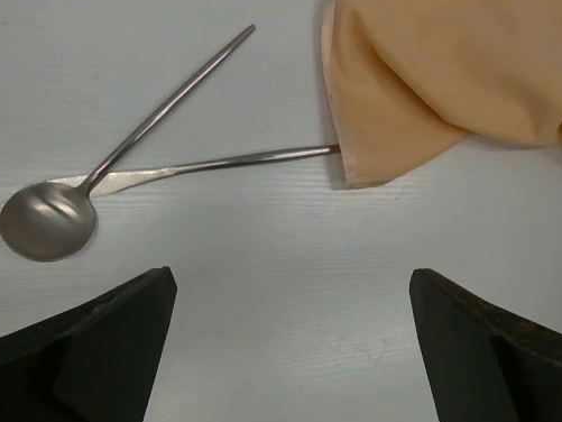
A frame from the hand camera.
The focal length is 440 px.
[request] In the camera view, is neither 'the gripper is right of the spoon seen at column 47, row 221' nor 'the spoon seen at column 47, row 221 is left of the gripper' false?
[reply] yes
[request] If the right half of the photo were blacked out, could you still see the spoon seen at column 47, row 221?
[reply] yes
